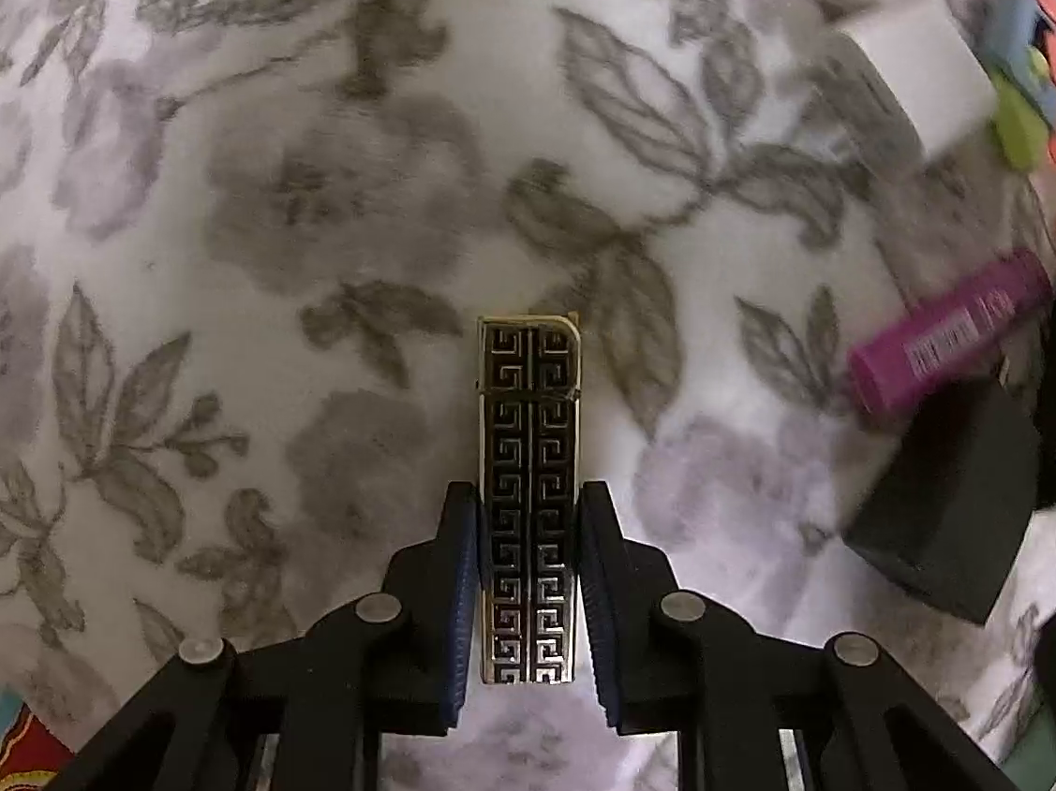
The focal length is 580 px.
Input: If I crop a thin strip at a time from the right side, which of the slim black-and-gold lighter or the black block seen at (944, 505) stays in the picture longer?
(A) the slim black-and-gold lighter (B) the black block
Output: A
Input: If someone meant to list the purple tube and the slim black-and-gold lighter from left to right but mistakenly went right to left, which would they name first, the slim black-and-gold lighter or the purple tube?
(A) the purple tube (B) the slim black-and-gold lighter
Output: A
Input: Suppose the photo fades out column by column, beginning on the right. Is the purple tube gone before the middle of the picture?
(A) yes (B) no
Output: A
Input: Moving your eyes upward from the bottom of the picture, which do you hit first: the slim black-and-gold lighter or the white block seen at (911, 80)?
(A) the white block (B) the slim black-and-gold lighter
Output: B
